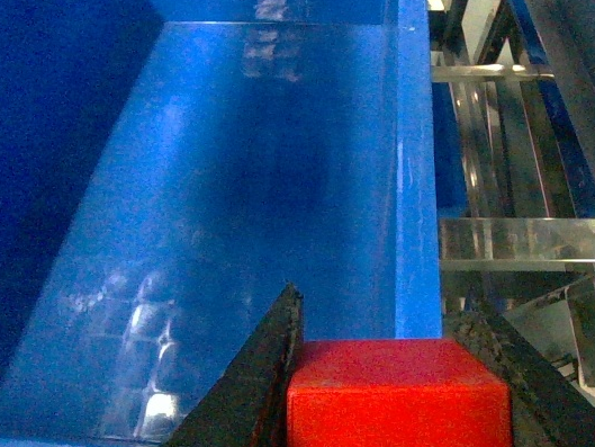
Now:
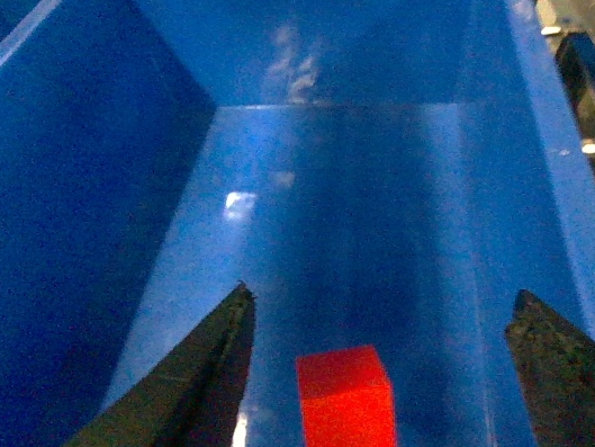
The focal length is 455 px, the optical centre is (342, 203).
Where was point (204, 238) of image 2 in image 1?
[147, 131]
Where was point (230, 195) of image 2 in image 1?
[172, 97]
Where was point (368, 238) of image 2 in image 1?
[292, 134]
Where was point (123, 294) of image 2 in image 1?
[72, 175]
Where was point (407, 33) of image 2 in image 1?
out of view
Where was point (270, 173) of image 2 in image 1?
[210, 80]
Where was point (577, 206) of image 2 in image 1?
[408, 58]
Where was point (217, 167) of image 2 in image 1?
[162, 73]
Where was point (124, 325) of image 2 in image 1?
[73, 200]
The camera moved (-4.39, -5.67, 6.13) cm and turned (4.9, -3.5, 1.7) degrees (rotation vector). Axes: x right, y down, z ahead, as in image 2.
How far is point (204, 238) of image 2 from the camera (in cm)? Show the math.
Same point in image 1: (147, 131)
Lens distortion: small
With the camera's turn undone = (147, 131) rotated by (-4.9, 3.5, -1.7) degrees = (179, 177)
Parallax in y = 177 - 238 = -61 px
Pixels from centre = 177 - 203 = -26 px
Depth = (focal length * move down - pixels from centre * move ahead) / parallax = (455 * (-5.67) - (-26) * 6.13) / (-61) = (-2579.85 - (-159.38)) / (-61) = -2420.47 / (-61) = 39.7 cm
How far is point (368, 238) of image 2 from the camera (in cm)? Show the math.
Same point in image 1: (292, 134)
Lens distortion: small
With the camera's turn undone = (292, 134) rotated by (-4.9, 3.5, -1.7) degrees = (319, 175)
Parallax in y = 175 - 238 = -63 px
Pixels from centre = 175 - 203 = -28 px
Depth = (focal length * move down - pixels from centre * move ahead) / parallax = (455 * (-5.67) - (-28) * 6.13) / (-63) = (-2579.85 - (-171.64)) / (-63) = -2408.21 / (-63) = 38.2 cm
